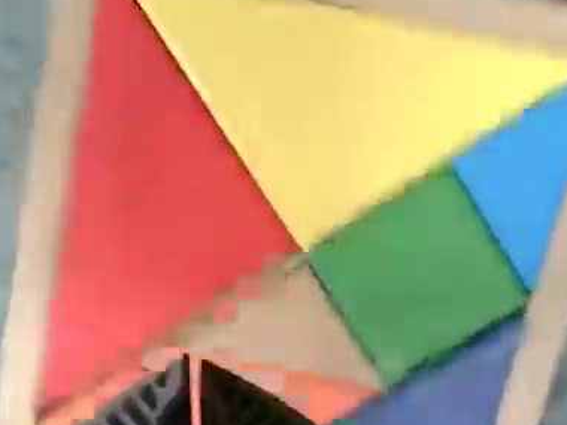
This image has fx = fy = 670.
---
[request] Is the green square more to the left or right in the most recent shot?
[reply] Right.
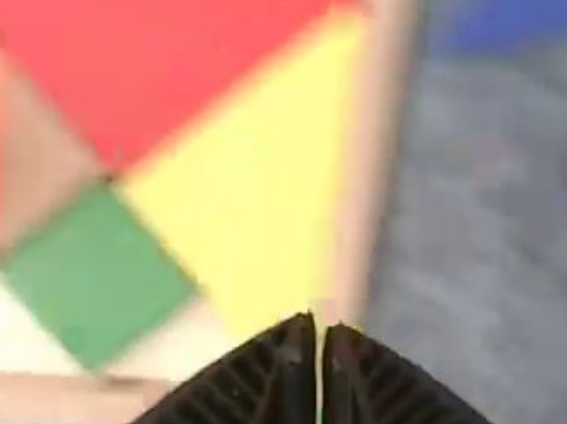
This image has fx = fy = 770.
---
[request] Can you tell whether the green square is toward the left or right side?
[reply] Left.
